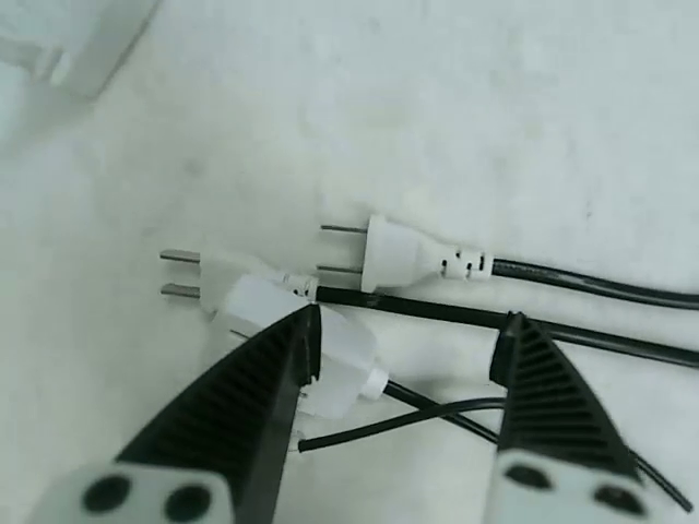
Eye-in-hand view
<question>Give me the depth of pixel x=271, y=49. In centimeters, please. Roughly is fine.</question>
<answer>Looks like 16 cm.</answer>
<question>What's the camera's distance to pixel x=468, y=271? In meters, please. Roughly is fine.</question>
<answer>0.16 m.</answer>
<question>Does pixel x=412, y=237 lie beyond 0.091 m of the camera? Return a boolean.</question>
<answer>true</answer>
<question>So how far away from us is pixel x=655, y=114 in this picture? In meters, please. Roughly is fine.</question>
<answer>Close to 0.14 m.</answer>
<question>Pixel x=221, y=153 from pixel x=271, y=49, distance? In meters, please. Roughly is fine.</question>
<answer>Somewhere around 0.04 m.</answer>
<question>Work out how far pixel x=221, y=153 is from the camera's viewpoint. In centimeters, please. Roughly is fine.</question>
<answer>Depth: 17 cm.</answer>
